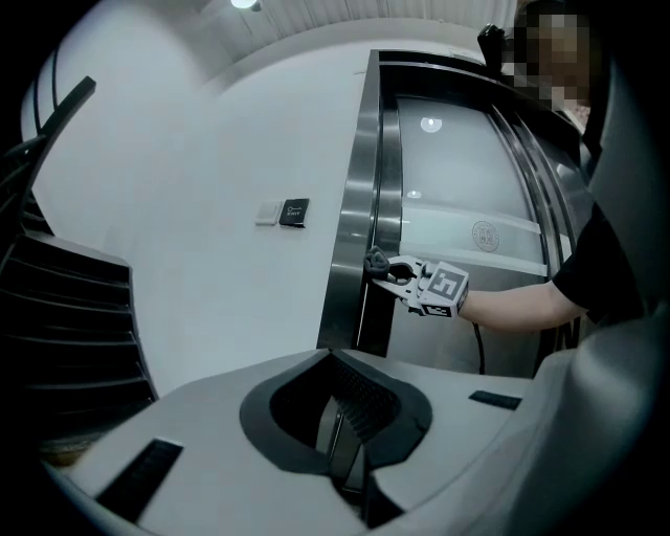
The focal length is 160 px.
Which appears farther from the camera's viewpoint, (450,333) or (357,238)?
(450,333)

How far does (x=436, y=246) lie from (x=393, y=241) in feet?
0.517

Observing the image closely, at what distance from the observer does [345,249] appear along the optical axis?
0.350 meters

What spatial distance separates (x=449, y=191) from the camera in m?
0.530

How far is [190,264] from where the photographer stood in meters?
0.551

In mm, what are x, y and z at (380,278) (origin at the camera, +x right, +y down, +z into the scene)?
(102, 34, 342)

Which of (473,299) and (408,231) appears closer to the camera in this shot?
(473,299)

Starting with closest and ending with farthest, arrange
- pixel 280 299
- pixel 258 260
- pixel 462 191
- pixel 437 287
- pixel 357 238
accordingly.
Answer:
1. pixel 437 287
2. pixel 357 238
3. pixel 280 299
4. pixel 258 260
5. pixel 462 191

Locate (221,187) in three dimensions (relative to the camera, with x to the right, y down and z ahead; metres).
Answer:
(-0.521, -0.351, 0.598)

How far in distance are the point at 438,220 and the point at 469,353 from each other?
19.17 inches

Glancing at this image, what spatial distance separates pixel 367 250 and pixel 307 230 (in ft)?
0.600

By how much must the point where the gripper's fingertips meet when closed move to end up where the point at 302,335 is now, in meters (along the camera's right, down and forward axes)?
(-0.087, 0.122, 0.253)

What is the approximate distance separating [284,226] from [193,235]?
1.718 feet

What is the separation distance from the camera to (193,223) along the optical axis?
609 millimetres

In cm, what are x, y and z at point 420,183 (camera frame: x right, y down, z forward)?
(35.5, -33.3, 56.9)

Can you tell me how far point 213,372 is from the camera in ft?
1.315

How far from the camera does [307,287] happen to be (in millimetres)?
390

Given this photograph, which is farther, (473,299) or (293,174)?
(293,174)

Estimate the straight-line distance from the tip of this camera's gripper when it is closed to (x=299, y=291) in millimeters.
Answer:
299

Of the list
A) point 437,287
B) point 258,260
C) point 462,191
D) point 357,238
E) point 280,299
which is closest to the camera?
point 437,287

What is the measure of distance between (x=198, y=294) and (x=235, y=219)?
1.070ft

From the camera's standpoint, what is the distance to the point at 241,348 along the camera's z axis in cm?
39.6

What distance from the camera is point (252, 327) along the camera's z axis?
40.4cm

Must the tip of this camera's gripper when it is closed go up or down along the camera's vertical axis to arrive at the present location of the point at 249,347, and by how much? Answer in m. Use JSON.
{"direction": "down", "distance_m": 0.185}

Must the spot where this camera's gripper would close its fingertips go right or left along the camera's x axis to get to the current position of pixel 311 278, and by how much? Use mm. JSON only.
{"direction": "left", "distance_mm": 66}

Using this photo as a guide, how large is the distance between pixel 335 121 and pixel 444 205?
0.551 metres

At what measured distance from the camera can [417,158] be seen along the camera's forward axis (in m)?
0.597
